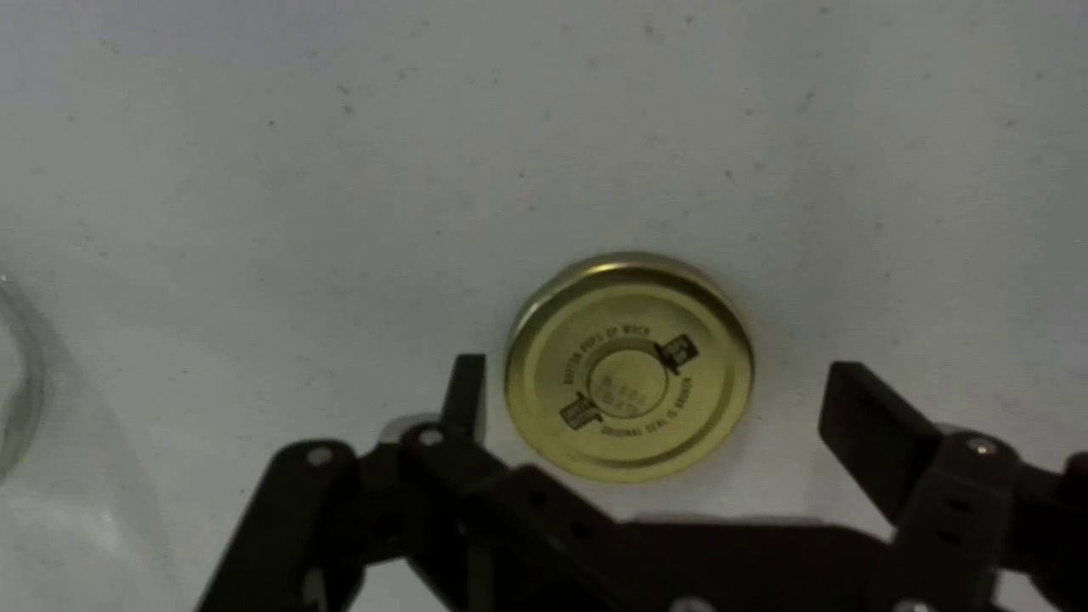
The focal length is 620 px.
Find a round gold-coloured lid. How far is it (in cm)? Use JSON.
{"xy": [629, 362], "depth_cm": 16.5}
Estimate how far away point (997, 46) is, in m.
0.142
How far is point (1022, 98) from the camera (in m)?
0.146
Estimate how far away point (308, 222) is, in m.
0.159
